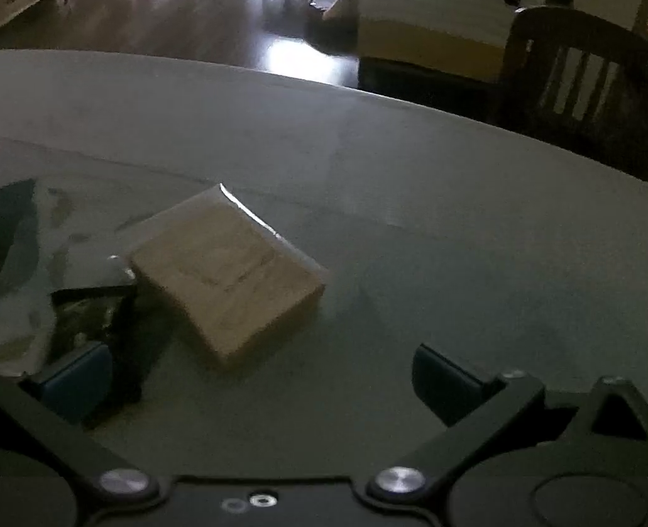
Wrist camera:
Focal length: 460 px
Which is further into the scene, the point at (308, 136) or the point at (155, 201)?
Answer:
point at (308, 136)
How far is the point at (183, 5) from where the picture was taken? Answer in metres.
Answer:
2.437
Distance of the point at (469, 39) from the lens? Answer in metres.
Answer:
1.558
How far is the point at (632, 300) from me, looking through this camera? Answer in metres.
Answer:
0.322
